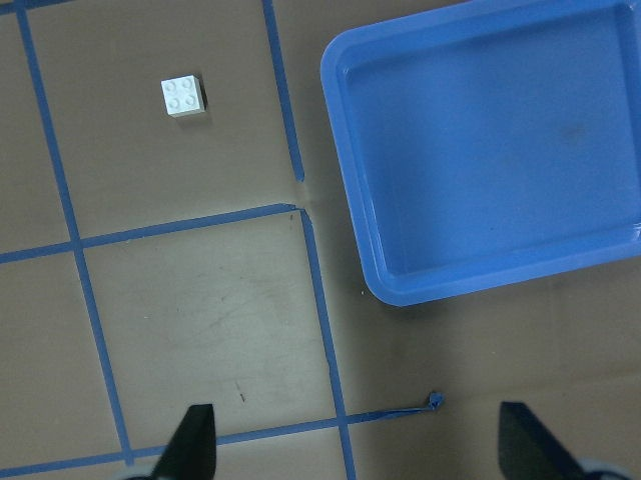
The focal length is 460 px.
In the pointing direction, the distance still to close between the jaws and the block @ [183, 94] is 30 cm.
The lateral offset of the block @ [183, 94] from the gripper fingertips is 15 cm to the left.
In the wrist camera view, aligning the jaws with the blue tray @ [484, 115] takes a move of 15 cm to the right and 15 cm up.
The depth at the blue tray @ [484, 115] is 46 cm.
